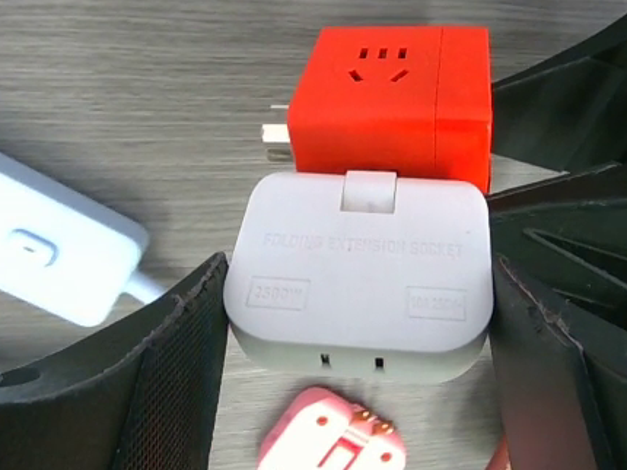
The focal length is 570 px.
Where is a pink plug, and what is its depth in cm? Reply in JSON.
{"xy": [330, 459], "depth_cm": 28.2}
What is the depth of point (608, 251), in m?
0.17
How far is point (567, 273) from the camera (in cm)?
17.6
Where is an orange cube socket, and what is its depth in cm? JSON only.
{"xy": [388, 98], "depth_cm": 16.7}
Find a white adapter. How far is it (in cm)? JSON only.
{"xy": [359, 276], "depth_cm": 13.4}
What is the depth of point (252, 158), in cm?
26.3
